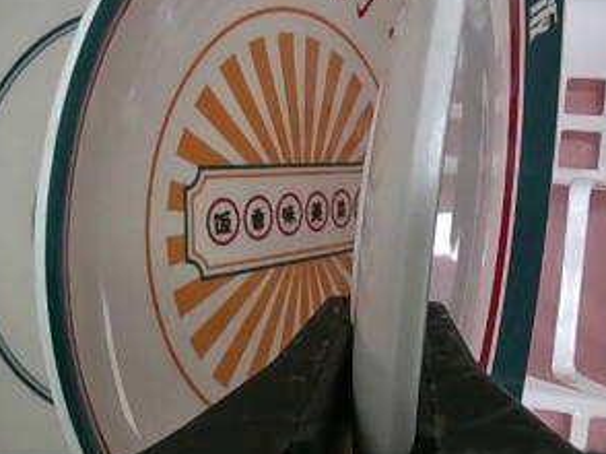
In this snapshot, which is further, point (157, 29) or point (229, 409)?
point (157, 29)

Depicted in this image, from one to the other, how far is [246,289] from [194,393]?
0.027 meters

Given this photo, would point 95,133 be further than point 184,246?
No

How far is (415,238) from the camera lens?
9.8cm

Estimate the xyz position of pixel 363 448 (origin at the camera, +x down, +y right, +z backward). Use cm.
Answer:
(2.8, 0.8, -10.2)

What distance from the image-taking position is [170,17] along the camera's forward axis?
0.168m

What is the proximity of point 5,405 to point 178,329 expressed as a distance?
0.052 m

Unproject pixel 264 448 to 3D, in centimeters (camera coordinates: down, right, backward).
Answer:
(2.2, -0.4, -8.2)

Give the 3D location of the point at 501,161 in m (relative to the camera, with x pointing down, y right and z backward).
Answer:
(-0.018, 0.055, -0.218)

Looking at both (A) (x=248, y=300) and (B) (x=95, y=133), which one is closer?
(B) (x=95, y=133)

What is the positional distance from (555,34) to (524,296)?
76 mm

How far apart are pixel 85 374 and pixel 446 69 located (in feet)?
0.296

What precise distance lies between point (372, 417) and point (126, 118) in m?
0.086

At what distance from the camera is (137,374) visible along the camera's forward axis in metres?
0.164

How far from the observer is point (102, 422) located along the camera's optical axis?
6.08 inches

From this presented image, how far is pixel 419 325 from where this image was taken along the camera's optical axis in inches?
3.94

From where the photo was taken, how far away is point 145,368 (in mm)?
165

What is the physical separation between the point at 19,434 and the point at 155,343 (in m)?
0.050

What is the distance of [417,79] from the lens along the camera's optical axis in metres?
0.099

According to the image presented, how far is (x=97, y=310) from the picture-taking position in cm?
15.5

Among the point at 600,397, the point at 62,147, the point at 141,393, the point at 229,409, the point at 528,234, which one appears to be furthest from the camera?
the point at 600,397

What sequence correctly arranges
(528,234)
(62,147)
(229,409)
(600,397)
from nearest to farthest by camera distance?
(229,409)
(62,147)
(528,234)
(600,397)

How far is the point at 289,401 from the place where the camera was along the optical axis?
3.75 inches
